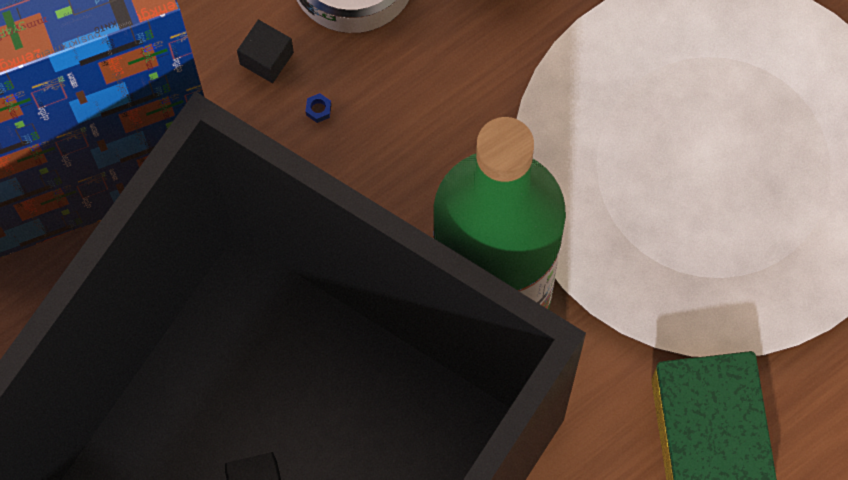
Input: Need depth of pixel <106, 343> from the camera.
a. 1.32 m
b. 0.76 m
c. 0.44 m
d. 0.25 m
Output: a. 1.32 m
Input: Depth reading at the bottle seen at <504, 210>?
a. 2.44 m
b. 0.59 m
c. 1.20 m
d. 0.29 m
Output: c. 1.20 m
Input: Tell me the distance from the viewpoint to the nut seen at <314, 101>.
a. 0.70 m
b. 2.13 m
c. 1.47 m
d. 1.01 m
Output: c. 1.47 m
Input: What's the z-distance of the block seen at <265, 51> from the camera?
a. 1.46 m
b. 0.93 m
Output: a. 1.46 m
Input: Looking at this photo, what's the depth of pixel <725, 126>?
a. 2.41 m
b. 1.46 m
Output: b. 1.46 m
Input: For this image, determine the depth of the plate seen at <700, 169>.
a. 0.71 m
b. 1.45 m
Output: b. 1.45 m
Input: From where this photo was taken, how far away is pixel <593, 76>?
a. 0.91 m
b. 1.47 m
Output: b. 1.47 m
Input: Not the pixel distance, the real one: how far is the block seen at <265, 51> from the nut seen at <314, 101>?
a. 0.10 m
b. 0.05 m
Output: b. 0.05 m
